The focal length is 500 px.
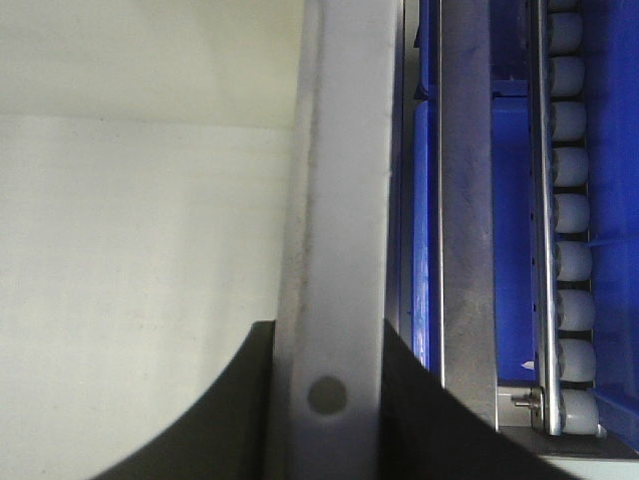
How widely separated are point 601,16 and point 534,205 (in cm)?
14.5

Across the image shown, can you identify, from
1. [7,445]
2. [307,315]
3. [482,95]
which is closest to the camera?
[307,315]

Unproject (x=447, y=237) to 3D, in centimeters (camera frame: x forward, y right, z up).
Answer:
(33.6, 8.6, 0.2)

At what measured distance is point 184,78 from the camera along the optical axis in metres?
0.264

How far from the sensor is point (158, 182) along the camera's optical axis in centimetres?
31.9

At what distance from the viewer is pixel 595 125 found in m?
0.371

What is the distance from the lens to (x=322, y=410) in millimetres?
80

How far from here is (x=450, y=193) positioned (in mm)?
342

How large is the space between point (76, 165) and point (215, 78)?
4.93 inches

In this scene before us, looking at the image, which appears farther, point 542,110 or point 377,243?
point 542,110

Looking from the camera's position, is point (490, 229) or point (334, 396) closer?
point (334, 396)

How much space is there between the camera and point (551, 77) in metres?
0.398

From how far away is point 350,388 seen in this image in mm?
81

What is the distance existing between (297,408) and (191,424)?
1.6 centimetres

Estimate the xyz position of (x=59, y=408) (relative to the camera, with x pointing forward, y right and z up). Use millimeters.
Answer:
(302, -154, -100)

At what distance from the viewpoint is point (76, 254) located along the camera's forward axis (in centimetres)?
31.5

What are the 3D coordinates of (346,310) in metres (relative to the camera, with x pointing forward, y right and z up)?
(0.082, 0.004, -0.012)

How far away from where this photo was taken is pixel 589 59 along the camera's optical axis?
0.382 meters

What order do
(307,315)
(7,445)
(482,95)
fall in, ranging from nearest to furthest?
1. (307,315)
2. (7,445)
3. (482,95)

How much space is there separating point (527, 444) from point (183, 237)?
0.249 metres

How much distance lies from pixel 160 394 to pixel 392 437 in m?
0.248

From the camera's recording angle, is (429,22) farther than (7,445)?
Yes
